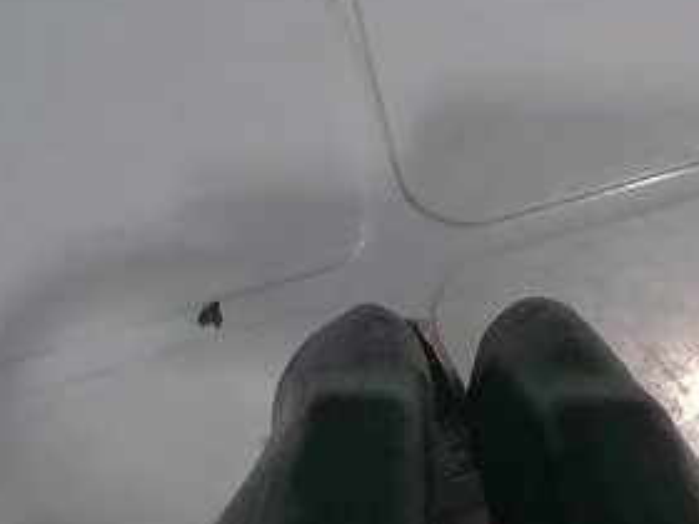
Q: dist the spot at <220, 198> to the spot at <290, 198>? Report lengths in metres. Leave out the unit.
A: 0.009
Q: The spot at <690, 8> and the spot at <580, 81>: distance? Report lengths in metres. Leave out the unit.
A: 0.024
Q: Estimate the camera's range to the spot at <200, 66>. Report lengths in metres. Leave out the unit.
A: 0.146
Q: what is distance of the spot at <220, 198> to the camera
Report lengths in metres. Leave out the unit.
A: 0.132
